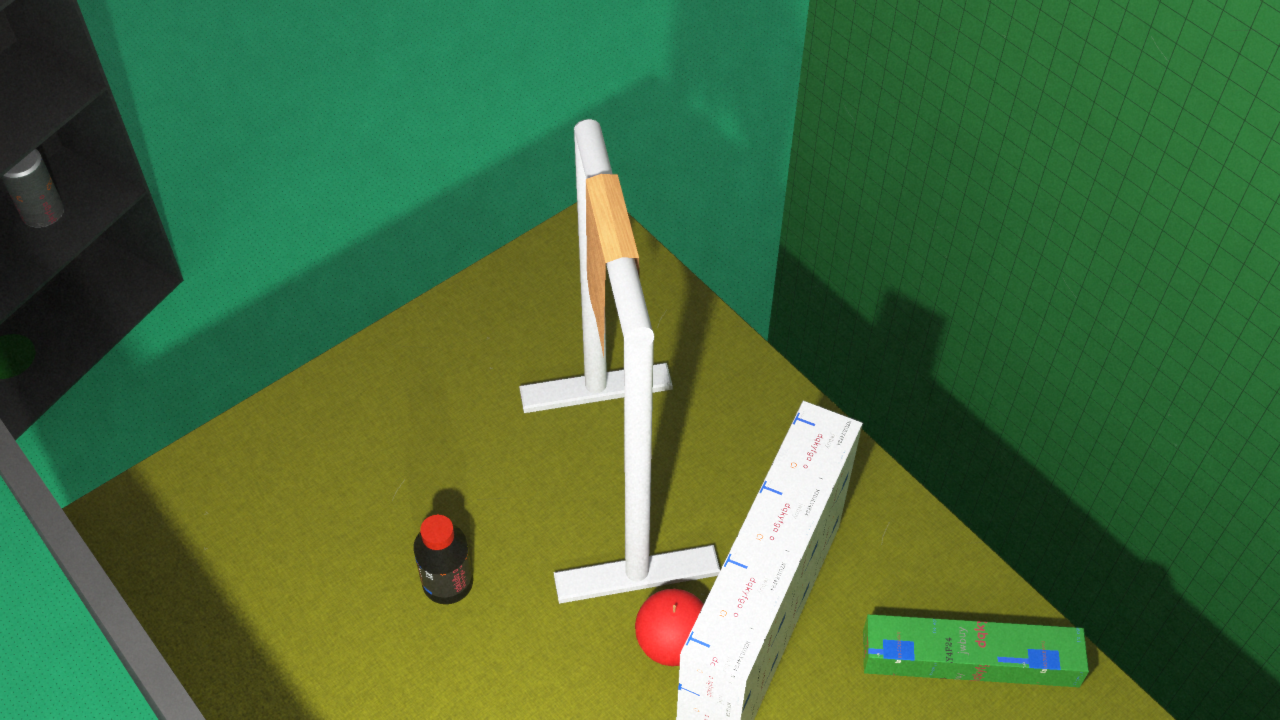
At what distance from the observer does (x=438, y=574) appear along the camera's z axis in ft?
4.594

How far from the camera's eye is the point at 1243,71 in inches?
53.60

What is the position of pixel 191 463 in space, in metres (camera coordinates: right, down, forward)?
(-0.463, 0.107, 1.543)

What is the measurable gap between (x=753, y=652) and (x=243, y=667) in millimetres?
508

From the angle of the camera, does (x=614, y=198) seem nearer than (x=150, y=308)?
Yes

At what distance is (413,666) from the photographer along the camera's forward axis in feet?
4.632

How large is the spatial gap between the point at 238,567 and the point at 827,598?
1.898 ft

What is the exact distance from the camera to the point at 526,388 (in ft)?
5.204

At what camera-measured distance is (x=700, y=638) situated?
122.3 centimetres

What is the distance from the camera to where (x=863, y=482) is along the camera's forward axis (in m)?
1.534

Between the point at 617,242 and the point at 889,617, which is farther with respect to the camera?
the point at 889,617

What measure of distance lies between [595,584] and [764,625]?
0.264 m

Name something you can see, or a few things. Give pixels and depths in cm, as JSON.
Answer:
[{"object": "box", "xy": [769, 570], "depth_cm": 126.0}]

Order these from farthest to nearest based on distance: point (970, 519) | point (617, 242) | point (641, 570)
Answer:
1. point (970, 519)
2. point (641, 570)
3. point (617, 242)

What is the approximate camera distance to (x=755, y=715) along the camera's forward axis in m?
1.380

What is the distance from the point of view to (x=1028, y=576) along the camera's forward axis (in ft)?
6.981

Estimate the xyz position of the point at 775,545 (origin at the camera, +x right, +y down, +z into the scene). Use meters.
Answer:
(0.115, 0.158, 1.274)

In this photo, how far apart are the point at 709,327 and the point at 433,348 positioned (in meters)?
0.303
